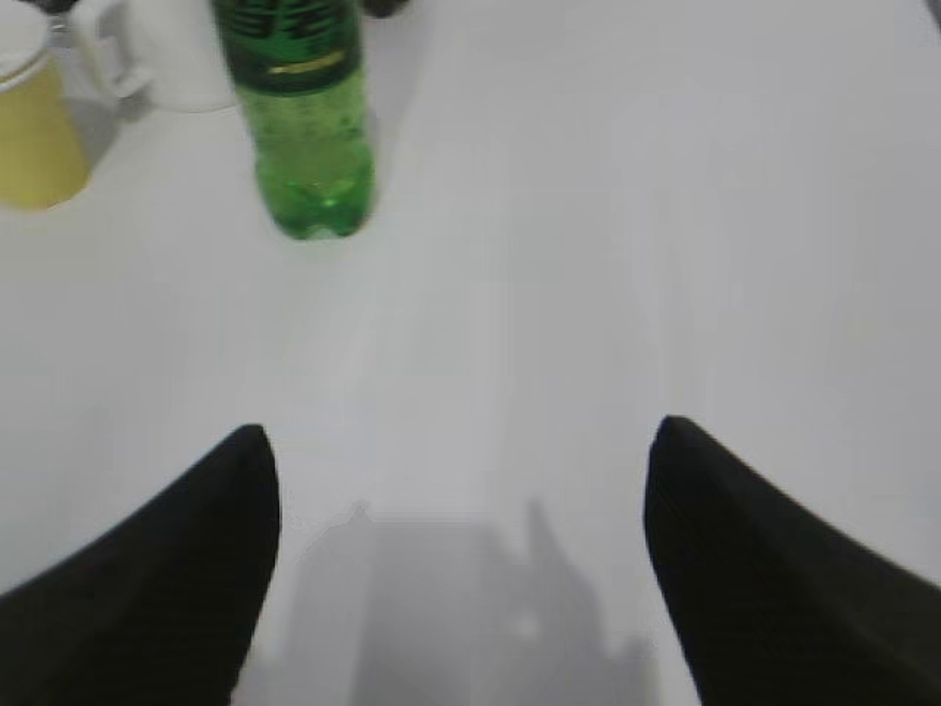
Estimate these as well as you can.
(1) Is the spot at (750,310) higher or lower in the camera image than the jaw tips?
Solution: Higher
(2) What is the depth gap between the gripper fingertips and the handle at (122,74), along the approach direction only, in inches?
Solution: Around 12.3 inches
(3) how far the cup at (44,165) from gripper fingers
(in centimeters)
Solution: Around 33.5 centimeters
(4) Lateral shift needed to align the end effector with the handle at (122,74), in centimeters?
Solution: 17.6 centimeters left
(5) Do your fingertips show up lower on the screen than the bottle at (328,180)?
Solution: Yes
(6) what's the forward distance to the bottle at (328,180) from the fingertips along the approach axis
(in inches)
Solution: Around 9.4 inches
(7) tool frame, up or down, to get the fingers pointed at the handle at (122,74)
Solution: Up
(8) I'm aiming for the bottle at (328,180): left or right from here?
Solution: Left
